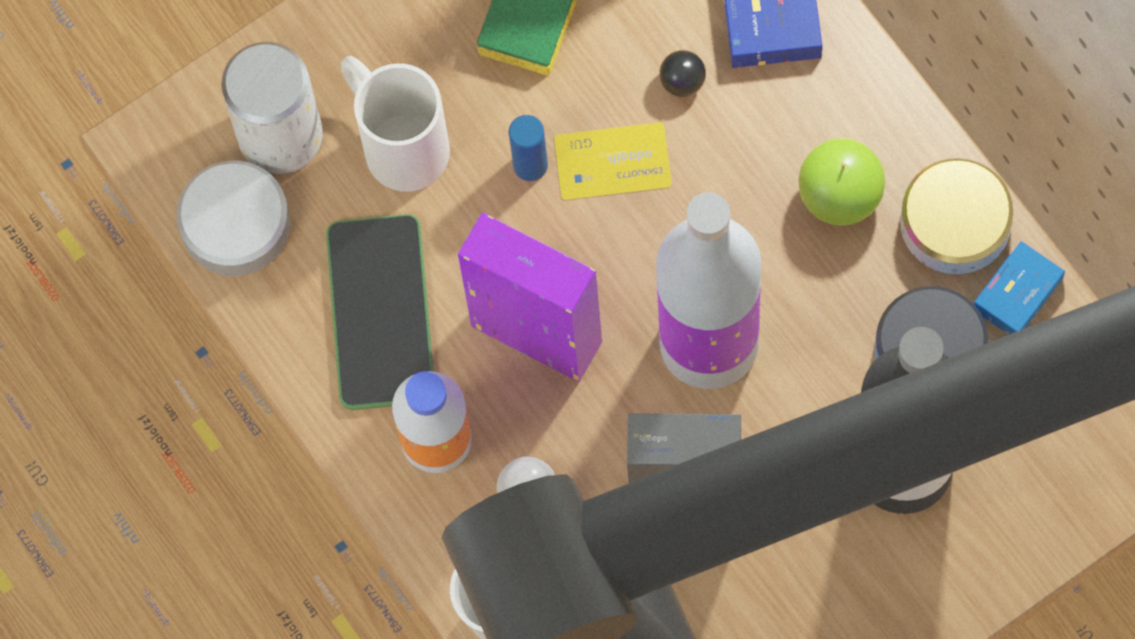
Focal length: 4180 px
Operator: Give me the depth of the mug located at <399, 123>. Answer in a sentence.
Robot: It's about 3.25 m away.
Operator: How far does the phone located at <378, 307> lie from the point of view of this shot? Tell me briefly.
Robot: Roughly 3.20 m.
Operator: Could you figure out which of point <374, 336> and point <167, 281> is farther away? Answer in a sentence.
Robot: Point <167, 281> is further away.
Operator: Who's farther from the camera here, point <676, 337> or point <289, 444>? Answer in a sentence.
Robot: The farther one is point <289, 444>.
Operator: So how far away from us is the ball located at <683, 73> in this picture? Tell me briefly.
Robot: Close to 3.22 m.
